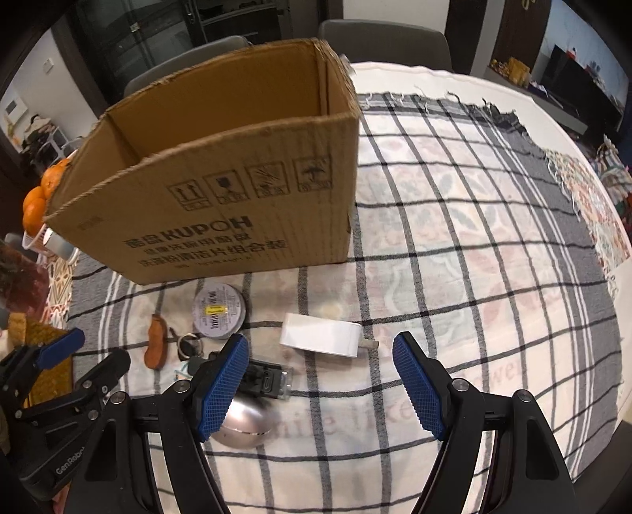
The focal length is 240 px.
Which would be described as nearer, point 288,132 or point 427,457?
point 288,132

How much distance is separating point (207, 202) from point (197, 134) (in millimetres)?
162

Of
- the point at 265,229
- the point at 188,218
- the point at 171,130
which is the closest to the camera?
the point at 188,218

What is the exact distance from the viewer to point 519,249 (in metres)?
0.214

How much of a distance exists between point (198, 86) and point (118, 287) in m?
0.246

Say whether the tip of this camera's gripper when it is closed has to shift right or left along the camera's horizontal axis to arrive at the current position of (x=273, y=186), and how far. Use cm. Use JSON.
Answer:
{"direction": "left", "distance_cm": 2.3}

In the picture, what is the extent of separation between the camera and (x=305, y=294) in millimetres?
211

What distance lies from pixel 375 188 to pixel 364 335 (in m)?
0.157

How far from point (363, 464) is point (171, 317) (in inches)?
8.86

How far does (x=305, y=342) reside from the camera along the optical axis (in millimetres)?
154

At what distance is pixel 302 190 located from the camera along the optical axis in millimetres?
118

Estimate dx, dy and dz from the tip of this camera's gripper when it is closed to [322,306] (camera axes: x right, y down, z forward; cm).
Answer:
(0.1, -0.7, 7.7)

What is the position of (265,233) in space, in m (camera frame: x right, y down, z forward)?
(-0.035, -0.025, 0.154)

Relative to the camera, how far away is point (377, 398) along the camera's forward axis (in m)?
0.175

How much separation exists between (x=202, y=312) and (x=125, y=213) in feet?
0.361

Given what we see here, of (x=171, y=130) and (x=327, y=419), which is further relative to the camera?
(x=171, y=130)

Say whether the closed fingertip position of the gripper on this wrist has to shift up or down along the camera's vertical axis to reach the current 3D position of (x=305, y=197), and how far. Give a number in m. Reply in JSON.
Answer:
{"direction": "up", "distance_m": 0.076}

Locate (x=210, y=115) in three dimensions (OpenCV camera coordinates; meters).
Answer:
(-0.110, -0.158, 0.189)

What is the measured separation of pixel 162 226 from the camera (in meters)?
0.127

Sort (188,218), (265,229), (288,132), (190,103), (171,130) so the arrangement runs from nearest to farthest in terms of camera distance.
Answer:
(288,132)
(188,218)
(265,229)
(190,103)
(171,130)

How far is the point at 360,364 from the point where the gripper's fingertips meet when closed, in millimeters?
76

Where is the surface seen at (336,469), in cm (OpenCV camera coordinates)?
(1.4, 16.4, 15.3)

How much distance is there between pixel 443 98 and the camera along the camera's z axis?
0.336 metres

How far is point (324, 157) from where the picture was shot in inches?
3.86

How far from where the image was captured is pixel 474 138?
0.940ft

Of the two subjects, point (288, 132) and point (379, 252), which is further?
point (379, 252)

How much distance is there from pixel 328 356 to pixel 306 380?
0.028m
